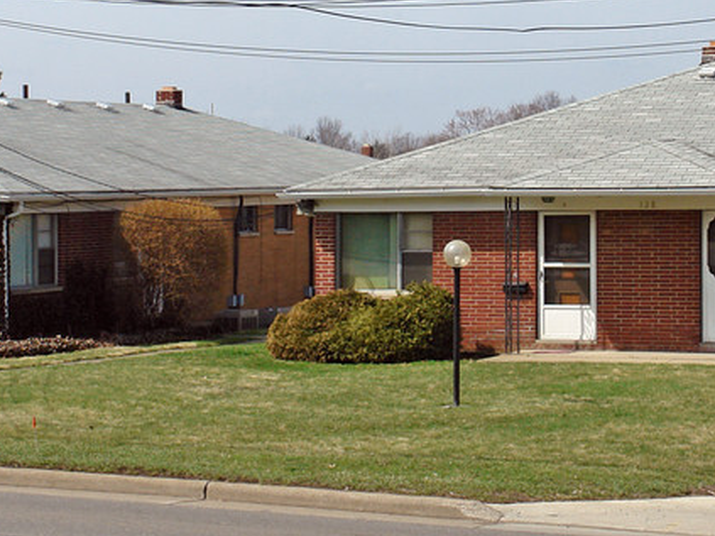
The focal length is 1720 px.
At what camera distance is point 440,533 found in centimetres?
1310

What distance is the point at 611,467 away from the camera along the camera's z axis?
15.9m

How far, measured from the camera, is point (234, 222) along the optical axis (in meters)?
36.2

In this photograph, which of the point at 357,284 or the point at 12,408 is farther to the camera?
the point at 357,284

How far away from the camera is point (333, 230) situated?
28885 mm

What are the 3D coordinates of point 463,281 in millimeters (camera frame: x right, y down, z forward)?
(1689, 212, 27419)

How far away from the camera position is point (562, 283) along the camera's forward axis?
27104 millimetres

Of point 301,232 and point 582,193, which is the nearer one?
point 582,193

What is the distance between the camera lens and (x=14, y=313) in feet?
96.8

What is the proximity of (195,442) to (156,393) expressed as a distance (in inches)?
178

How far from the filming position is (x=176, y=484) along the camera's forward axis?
49.0 ft

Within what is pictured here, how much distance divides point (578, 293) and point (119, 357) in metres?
7.34

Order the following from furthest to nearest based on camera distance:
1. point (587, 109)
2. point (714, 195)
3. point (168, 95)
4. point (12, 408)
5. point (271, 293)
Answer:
point (168, 95), point (271, 293), point (587, 109), point (714, 195), point (12, 408)

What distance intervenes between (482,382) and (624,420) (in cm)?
388

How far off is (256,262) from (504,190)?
1219 cm

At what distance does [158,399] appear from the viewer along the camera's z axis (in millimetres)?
21471

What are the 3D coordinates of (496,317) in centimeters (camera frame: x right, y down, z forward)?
(219, 77, 2731)

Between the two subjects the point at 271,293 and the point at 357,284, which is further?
the point at 271,293

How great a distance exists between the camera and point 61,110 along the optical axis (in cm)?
4107

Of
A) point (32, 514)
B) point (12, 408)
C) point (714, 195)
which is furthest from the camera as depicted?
point (714, 195)

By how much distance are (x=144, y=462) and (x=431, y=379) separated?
8098 mm

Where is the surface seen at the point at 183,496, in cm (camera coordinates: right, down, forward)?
(-150, 196, 1483)

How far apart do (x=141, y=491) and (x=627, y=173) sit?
41.7ft
